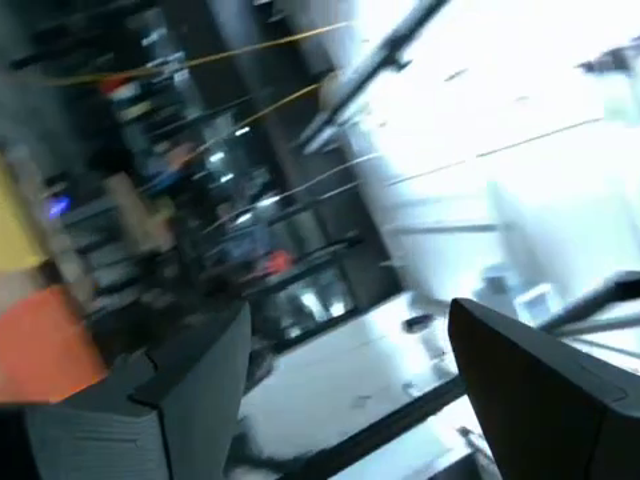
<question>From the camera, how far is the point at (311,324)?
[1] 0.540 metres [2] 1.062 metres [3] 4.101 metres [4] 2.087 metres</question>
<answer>[3]</answer>
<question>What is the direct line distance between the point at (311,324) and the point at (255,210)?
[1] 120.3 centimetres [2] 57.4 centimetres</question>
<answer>[1]</answer>
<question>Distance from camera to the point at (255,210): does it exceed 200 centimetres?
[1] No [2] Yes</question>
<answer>[2]</answer>
